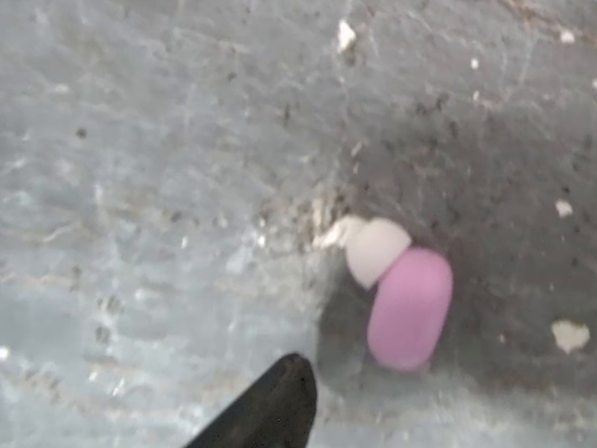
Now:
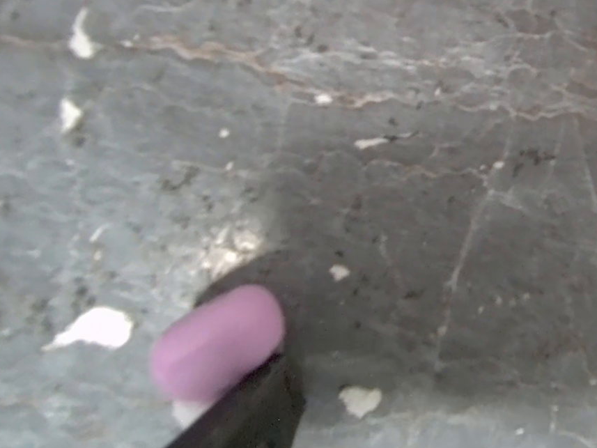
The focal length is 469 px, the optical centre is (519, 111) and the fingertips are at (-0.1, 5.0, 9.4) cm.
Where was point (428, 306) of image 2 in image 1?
out of view
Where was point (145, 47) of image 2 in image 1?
out of view
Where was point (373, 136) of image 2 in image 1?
out of view
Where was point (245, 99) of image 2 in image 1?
[496, 32]
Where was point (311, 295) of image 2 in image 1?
[535, 228]
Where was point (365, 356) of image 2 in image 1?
[578, 293]
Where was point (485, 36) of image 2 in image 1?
out of view
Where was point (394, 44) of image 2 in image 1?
out of view
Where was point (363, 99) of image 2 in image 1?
out of view
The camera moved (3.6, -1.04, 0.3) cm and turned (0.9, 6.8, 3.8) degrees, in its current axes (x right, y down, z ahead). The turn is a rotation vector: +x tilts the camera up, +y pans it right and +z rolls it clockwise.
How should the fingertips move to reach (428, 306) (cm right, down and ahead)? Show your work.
Match in image 1: out of view, so can't triangulate
Estimated depth ~ 10.0 cm
Right of the camera ~ -1.9 cm
Down from the camera ~ 3.9 cm
Offset = (right, down, depth) - fingertips = (-1.9, 3.9, 10.0) - (-0.1, 5.0, 9.4) = (-1.8, -1.1, 0.6) cm
Between the fingers? maybe
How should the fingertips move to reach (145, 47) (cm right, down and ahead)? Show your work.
Match in image 1: out of view, so can't triangulate
Estimated depth ~ 8.6 cm
Right of the camera = (x - centre x) * depth / focal length = (145 - 519) * 8.6 / 469 = -6.9 cm
Down from the camera = (y - centre y) * depth / focal length = (47 - 111) * 8.6 / 469 = -1.2 cm
Offset = (right, down, depth) - fingertips = (-6.9, -1.2, 8.6) - (-0.1, 5.0, 9.4) = (-6.8, -6.2, -0.8) cm
Between the fingers? no
